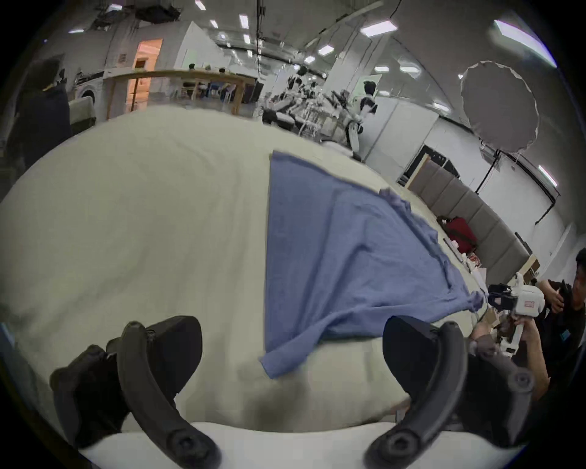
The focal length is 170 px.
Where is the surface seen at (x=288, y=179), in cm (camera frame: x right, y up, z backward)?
(-1.0, 11.8, -35.9)

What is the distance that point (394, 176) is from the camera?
261.4 centimetres

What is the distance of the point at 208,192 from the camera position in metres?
0.23

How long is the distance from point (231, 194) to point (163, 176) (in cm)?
12.4

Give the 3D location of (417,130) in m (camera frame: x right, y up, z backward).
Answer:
(2.103, 1.779, -2.092)

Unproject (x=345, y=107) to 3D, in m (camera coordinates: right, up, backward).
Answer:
(0.708, 1.730, -1.876)

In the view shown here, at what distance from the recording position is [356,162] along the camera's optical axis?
1057 mm

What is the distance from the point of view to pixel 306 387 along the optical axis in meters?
0.11

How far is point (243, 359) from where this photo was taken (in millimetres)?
112

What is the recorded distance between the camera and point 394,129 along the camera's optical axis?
2533 millimetres

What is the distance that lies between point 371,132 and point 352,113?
1545mm

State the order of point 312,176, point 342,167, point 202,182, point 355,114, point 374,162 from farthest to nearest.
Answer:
point 374,162 > point 355,114 > point 342,167 > point 312,176 > point 202,182

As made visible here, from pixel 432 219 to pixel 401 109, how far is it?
295.3 centimetres

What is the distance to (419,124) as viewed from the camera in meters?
2.04

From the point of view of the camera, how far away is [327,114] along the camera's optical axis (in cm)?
316.8

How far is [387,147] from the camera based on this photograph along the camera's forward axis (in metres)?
2.71

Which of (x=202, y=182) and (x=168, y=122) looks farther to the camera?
(x=168, y=122)

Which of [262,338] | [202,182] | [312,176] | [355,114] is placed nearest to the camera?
[262,338]

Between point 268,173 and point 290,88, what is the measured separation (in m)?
3.72

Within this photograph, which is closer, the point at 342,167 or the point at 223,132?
the point at 223,132

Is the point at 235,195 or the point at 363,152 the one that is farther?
the point at 363,152

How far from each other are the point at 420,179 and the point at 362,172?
30.40 inches

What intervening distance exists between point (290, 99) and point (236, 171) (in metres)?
3.71
